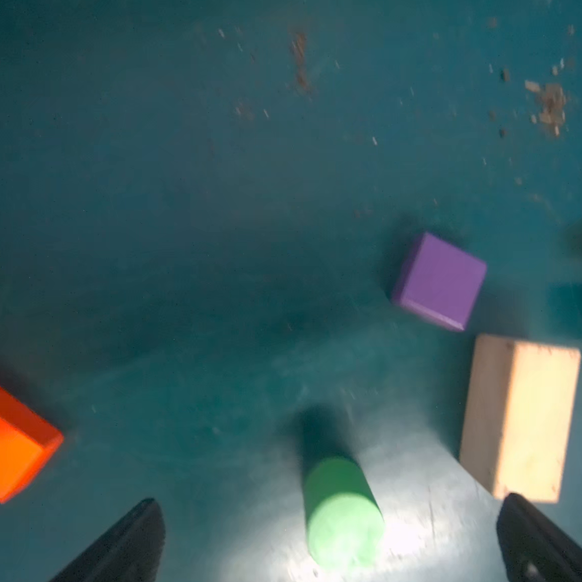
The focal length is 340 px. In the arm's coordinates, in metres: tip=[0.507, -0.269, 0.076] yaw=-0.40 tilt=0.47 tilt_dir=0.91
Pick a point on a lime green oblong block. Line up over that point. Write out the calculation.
Lime green oblong block: pixel (343, 518)
Spot straight below the gripper: (313, 431)
Offset right in the image ≈ 0.009 m
Offset up in the image ≈ -0.020 m
Image right, in the arm's axes = (cos(yaw), sin(yaw)) = (cos(-0.40), sin(-0.40)) = (0.921, -0.389)
Image up, in the arm's axes = (-sin(yaw), cos(yaw)) = (0.389, 0.921)
Move = offset right × image right + offset up × image up = 0.009 × (0.921, -0.389) + (-0.020) × (0.389, 0.921) = (0.001, -0.022) m
Goal = tip + move = (0.507, -0.269) + (0.001, -0.022) = (0.508, -0.291) m
Length of the move = √(0.001² + (-0.022)²) = 0.022 m
Lined up before the move (within 0.02 m)? 0.022 ≥ 0.02, so no
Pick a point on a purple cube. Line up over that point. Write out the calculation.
Purple cube: pixel (441, 278)
Spot straight below the gripper: (313, 431)
Offset right in the image ≈ 0.051 m
Offset up in the image ≈ 0.062 m
Image right, in the arm's axes = (cos(yaw), sin(yaw)) = (cos(-0.40), sin(-0.40)) = (0.921, -0.389)
Image up, in the arm's axes = (-sin(yaw), cos(yaw)) = (0.389, 0.921)
Move = offset right × image right + offset up × image up = 0.051 × (0.921, -0.389) + 0.062 × (0.389, 0.921) = (0.071, 0.037) m
Goal = tip + move = (0.507, -0.269) + (0.071, 0.037) = (0.578, -0.232) m
Length of the move = √(0.071² + 0.037²) = 0.080 m
Lined up before the move (within 0.02 m)? 0.080 ≥ 0.02, so no
